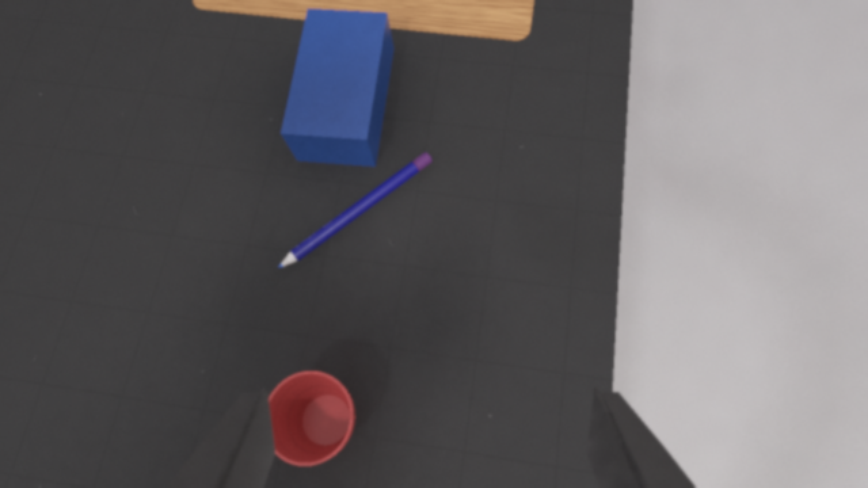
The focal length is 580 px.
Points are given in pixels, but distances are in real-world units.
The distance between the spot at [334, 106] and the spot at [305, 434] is 21cm.
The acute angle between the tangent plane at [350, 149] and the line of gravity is 0°.
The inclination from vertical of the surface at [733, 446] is 90°.
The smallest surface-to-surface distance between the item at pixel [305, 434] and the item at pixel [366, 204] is 8cm.
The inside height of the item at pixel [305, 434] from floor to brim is 4cm.
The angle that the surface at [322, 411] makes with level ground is 0°.
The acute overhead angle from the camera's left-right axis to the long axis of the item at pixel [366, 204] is 38°.
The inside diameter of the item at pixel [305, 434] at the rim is 5cm.
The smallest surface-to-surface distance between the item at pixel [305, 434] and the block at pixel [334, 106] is 15cm.
